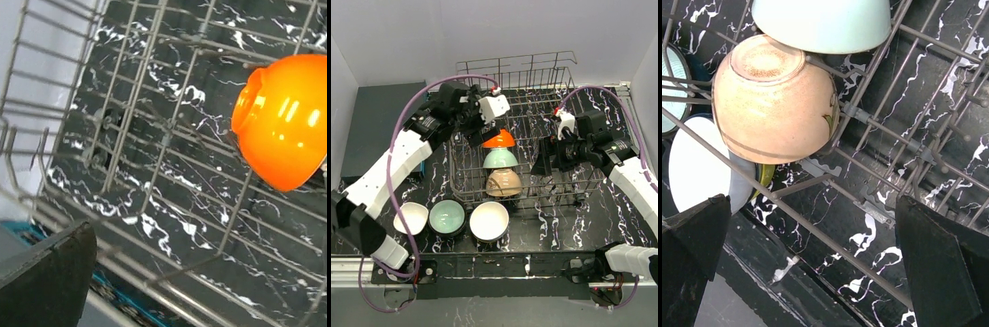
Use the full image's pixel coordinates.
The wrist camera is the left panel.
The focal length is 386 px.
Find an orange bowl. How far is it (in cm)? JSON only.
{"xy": [293, 121], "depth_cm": 27.1}
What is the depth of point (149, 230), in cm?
48.7
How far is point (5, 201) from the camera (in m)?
0.565
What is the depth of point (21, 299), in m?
0.093
